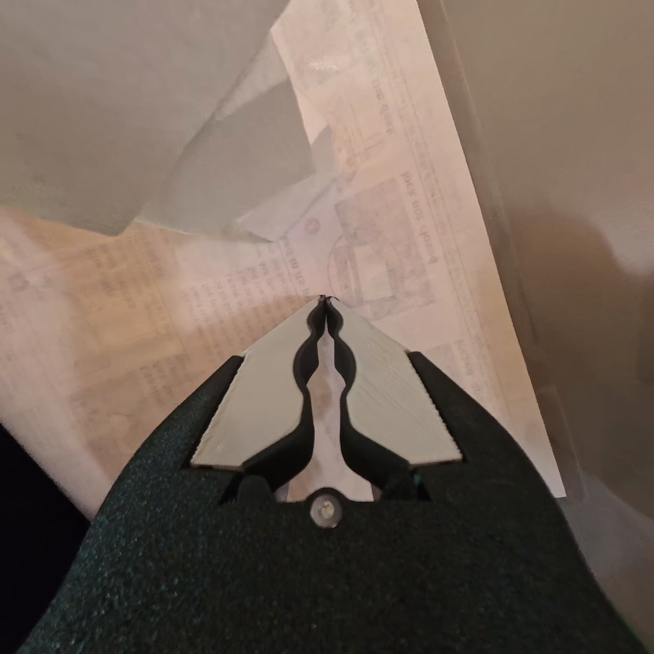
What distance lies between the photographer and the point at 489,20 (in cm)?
12.4

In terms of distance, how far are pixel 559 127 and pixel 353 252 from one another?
104 millimetres

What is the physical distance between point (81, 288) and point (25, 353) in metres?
0.05

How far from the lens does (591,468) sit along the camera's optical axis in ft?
0.47

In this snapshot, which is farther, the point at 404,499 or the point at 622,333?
the point at 622,333

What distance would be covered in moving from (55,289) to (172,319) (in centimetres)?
6.9

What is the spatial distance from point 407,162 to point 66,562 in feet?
0.95

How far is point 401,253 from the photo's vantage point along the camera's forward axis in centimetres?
14.4

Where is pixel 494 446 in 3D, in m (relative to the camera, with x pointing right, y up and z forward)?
(0.040, -0.029, 0.067)

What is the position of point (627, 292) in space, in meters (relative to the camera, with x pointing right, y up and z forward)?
(0.139, 0.016, 0.130)

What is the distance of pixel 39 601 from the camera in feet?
0.49

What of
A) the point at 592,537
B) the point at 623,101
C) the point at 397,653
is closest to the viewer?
the point at 397,653

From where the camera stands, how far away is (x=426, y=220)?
0.14 m

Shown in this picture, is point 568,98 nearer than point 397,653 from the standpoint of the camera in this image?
No

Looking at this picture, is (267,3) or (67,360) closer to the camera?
(267,3)

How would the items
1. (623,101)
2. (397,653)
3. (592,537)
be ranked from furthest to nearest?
(592,537), (623,101), (397,653)

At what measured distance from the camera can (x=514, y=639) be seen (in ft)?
0.12

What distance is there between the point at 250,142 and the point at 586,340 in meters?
0.17

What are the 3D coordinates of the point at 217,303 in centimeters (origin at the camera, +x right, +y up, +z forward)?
(-6.2, 1.3, 16.0)

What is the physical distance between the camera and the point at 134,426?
0.559 feet

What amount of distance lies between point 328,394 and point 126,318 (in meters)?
0.12

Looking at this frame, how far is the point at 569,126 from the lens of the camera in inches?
4.90

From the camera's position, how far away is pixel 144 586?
0.139 feet
